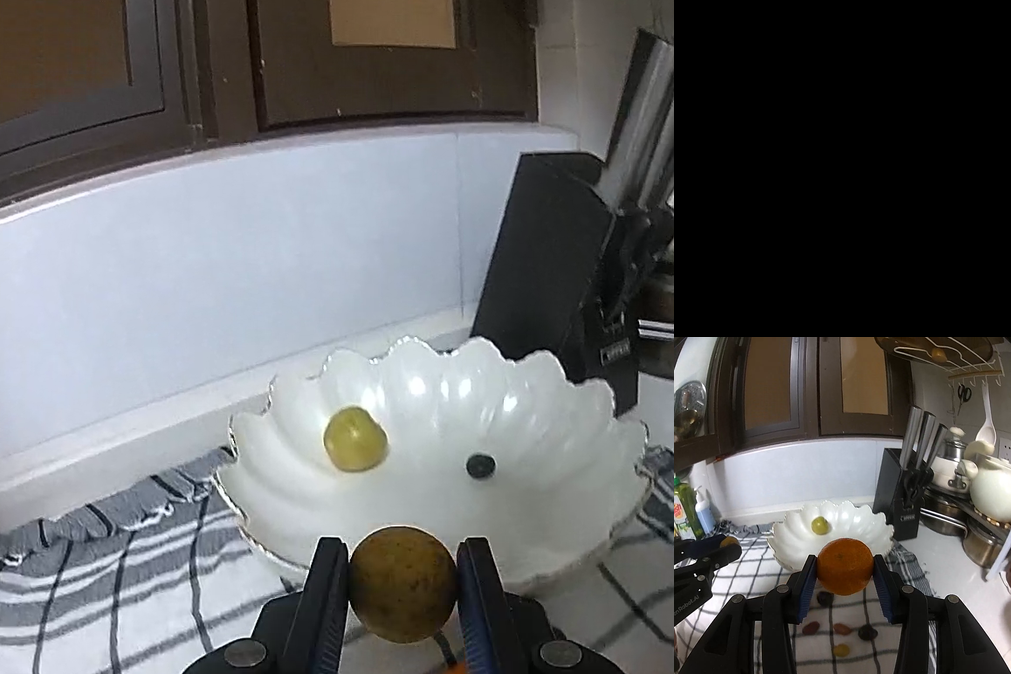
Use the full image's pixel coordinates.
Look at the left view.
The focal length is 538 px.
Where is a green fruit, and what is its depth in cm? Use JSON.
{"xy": [355, 438], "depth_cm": 39.8}
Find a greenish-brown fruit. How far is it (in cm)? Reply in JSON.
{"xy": [403, 585], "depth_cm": 11.1}
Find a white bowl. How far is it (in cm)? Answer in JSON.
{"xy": [546, 424], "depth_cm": 41.6}
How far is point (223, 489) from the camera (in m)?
0.310
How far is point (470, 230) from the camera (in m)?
0.535
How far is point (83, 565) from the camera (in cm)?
34.3
